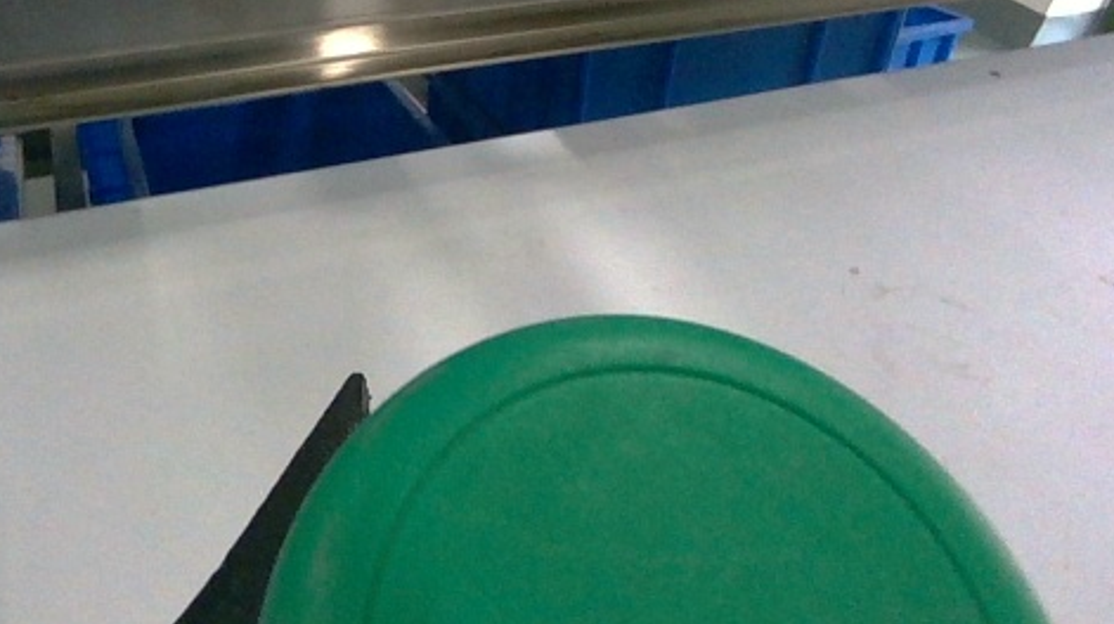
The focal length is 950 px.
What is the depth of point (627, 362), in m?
0.08
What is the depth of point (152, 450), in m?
0.40
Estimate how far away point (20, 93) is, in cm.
42.3
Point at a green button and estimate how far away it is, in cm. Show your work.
Location: (672, 551)
Opposite edges: (289, 527), (989, 527)
Apparent span = 989 - 289 = 700 px
Real span ≈ 5.5 cm
Distance = focal length × real span / apparent span = 950 × 5.5 / 700 = 7.5 cm
